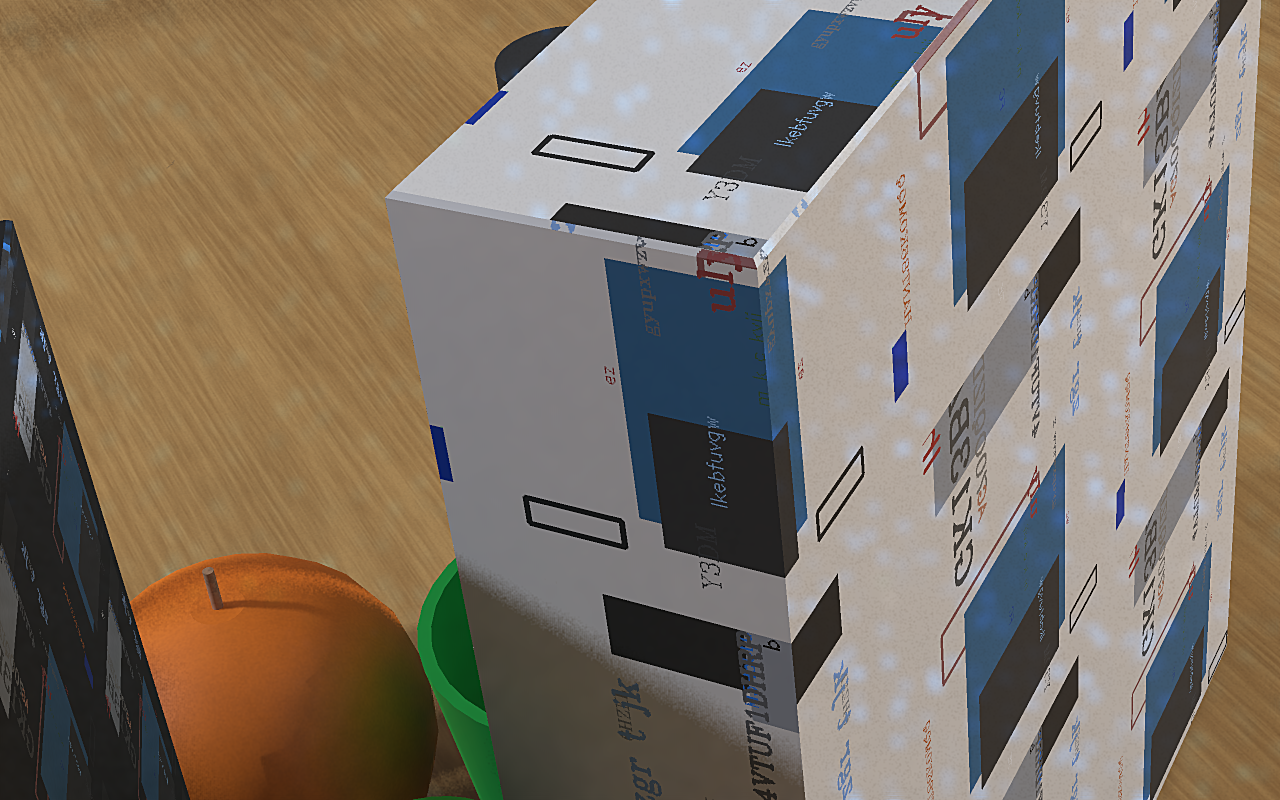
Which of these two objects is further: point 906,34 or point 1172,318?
point 1172,318

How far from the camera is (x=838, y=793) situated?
1.119ft

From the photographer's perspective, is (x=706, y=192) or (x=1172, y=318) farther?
(x=1172, y=318)

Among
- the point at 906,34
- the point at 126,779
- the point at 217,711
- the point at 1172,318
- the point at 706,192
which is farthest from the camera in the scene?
the point at 217,711

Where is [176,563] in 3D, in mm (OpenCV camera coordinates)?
(-129, 46, 654)

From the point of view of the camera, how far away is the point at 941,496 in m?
0.36

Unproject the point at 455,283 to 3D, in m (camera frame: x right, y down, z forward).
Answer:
(-0.024, -0.015, 0.303)

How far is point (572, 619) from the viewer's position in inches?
13.01

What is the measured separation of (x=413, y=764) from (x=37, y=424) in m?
0.18

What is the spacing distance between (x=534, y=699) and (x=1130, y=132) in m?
0.15

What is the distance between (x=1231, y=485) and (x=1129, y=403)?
0.11 m

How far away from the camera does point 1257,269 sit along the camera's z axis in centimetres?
71.4

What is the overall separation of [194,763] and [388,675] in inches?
1.85

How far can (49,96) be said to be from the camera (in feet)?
2.94

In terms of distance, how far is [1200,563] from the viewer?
53.4 cm

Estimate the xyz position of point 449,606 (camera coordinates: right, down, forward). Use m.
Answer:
(-0.041, 0.045, 0.508)

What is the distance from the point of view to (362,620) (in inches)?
20.54

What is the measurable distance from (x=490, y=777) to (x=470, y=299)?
0.673 feet

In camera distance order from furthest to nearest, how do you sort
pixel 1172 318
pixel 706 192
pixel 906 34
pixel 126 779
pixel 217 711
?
1. pixel 217 711
2. pixel 1172 318
3. pixel 126 779
4. pixel 906 34
5. pixel 706 192

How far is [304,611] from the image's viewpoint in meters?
0.51

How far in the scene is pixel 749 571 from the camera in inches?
12.12

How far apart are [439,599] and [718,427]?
218mm

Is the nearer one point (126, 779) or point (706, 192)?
point (706, 192)
